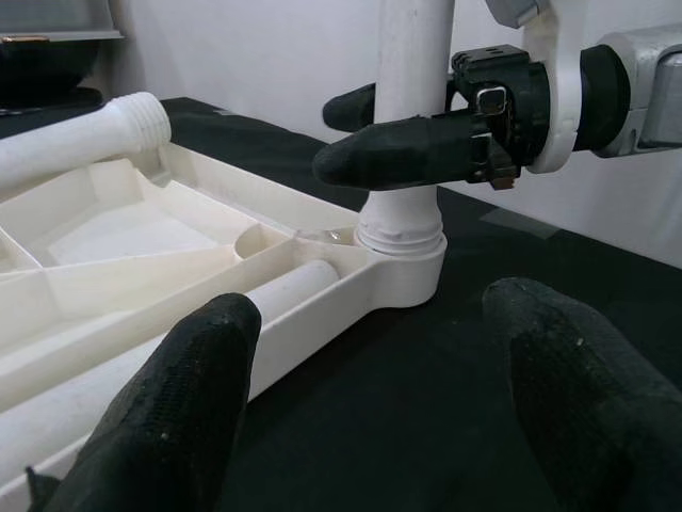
How much distance separates the camera from pixel (256, 192) (centimeters)? Reply in plain English.
Answer:
Somewhere near 38.8 cm.
How much distance separates the camera from pixel (445, 389) (centimeters)? Reply in plain English.
Answer:
Somewhere near 23.3 cm.
How much distance separates the camera from pixel (136, 225) (centimeters)? Reply in plain English.
Answer:
Somewhere near 37.3 cm.
How much distance separates the camera from pixel (93, 24) (centimeters)? Reply in plain English.
Answer:
Somewhere near 85.6 cm.
How much distance separates the camera from pixel (210, 344) (centimeters)? Reply in plain English.
Answer:
Somewhere near 7.6 cm.
How much distance separates the camera from pixel (418, 338) (centimeters)? Reply in plain English.
Answer:
Somewhere near 26.6 cm.
Guess how far pixel (176, 367) is from the lens. Measure in centimeters. Reply in plain English.
Answer:
About 6.9 cm.
